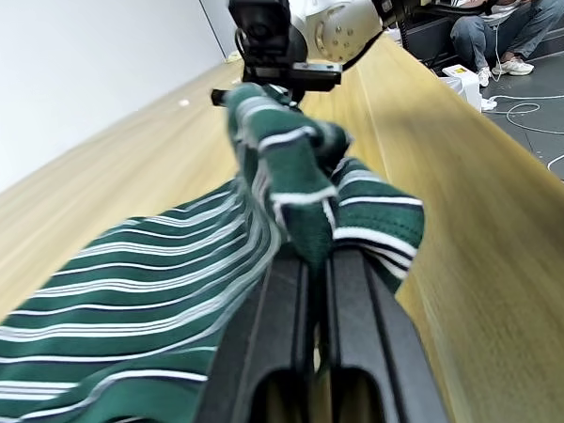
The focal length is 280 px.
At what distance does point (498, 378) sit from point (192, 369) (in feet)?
0.457

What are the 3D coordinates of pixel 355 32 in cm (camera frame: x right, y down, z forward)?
(7.9, -19.1, 31.6)

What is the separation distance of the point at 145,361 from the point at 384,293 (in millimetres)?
152

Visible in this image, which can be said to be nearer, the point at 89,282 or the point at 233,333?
the point at 233,333

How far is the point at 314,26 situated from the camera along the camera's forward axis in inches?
12.48

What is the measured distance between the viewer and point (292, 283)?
6.6cm

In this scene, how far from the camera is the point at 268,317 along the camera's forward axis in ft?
0.197

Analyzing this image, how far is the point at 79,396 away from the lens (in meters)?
0.159

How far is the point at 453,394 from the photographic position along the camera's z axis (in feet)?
0.369

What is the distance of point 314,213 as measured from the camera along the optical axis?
0.076 m

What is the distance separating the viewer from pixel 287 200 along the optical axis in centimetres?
7.7

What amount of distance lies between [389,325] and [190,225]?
251 mm

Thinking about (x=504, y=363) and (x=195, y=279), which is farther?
(x=195, y=279)

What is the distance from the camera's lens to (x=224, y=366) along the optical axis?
0.054 metres

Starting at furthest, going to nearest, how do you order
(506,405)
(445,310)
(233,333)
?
(445,310) > (506,405) > (233,333)

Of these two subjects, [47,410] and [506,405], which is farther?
[47,410]

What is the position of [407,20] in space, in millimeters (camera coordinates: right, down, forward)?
(138, -210, 322)

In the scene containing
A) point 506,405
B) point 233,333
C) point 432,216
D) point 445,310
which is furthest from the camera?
point 432,216

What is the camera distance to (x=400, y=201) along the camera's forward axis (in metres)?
0.083

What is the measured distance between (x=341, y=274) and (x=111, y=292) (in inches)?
8.61

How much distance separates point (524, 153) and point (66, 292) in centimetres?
38.7

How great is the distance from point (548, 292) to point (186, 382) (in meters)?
0.182

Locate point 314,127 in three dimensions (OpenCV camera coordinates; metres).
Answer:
(0.011, -0.029, 0.100)
